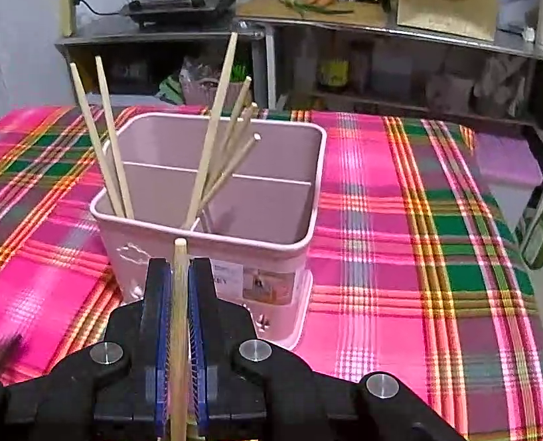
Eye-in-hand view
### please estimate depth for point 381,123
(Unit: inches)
23.4 in

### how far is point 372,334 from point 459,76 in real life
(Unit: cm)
133.9 cm

